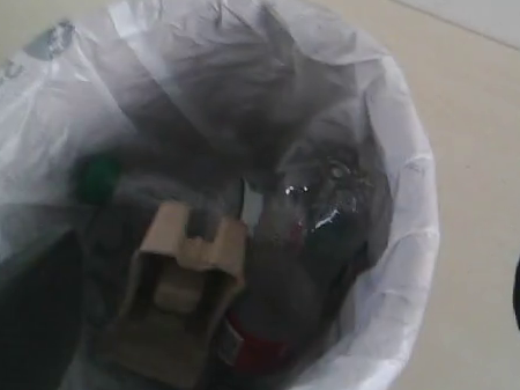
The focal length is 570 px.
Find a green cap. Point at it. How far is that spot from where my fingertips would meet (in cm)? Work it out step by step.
Where the fingertips would meet: pixel (302, 264), depth ≈ 12.0 cm
Green cap: pixel (99, 177), depth ≈ 38.0 cm
Forward = object depth - fingertip depth = 38.0 - 12.0 = 26.0 cm
Right of the fingertips ≈ -13.5 cm
Down from the fingertips ≈ 1.1 cm
Total distance = √(forward² + right² + down²) = √(26.0² + (-13.5)² + 1.1²) = 29.3 cm
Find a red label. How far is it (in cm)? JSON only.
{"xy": [266, 343], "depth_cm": 34.9}
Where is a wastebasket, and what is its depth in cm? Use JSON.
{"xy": [405, 207], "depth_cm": 24.2}
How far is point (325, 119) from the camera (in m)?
0.339
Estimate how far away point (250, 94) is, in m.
0.391
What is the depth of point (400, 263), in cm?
23.1
